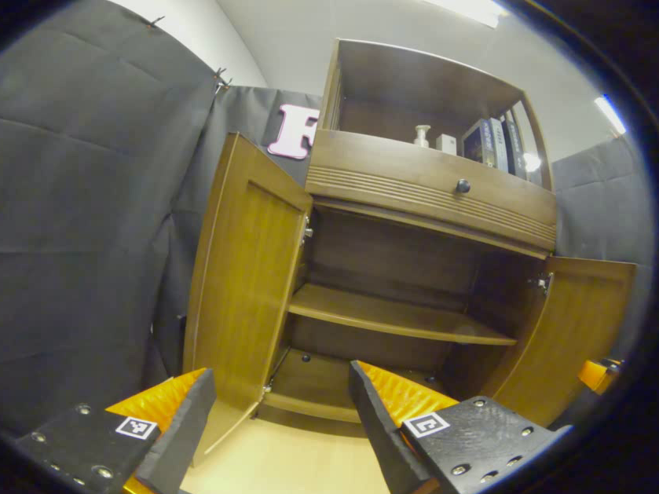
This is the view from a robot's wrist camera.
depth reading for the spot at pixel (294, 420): 486 millimetres
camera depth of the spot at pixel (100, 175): 504 millimetres
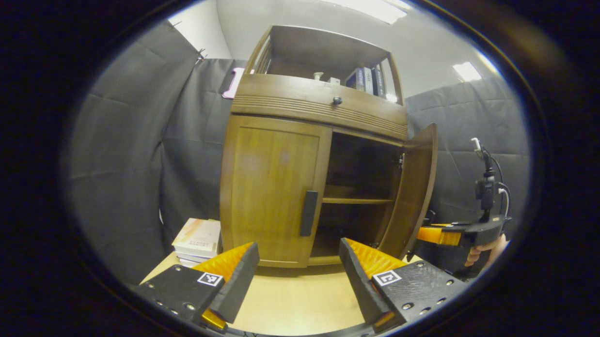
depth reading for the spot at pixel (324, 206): 861 millimetres
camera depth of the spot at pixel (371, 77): 563 millimetres
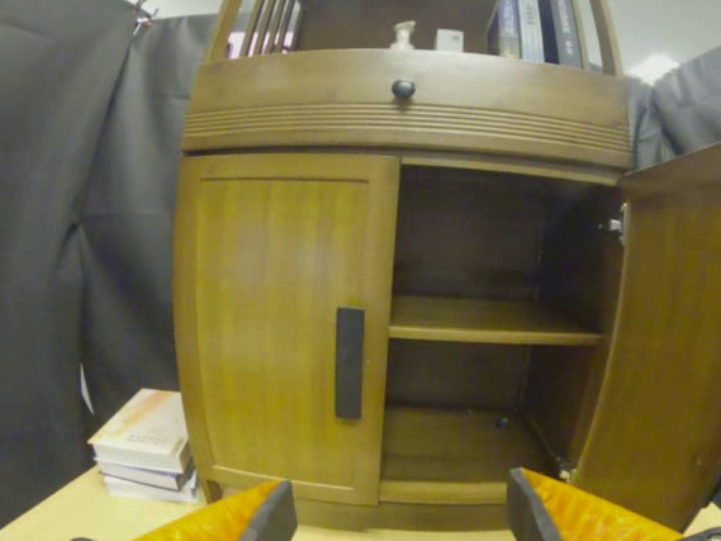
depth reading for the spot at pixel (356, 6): 816 millimetres
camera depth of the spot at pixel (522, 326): 545 millimetres
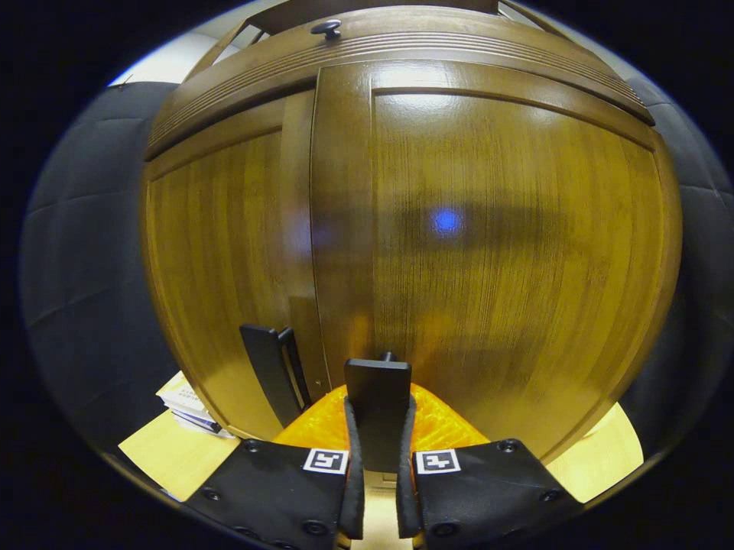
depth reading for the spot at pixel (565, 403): 125 millimetres
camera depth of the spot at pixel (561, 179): 92 millimetres
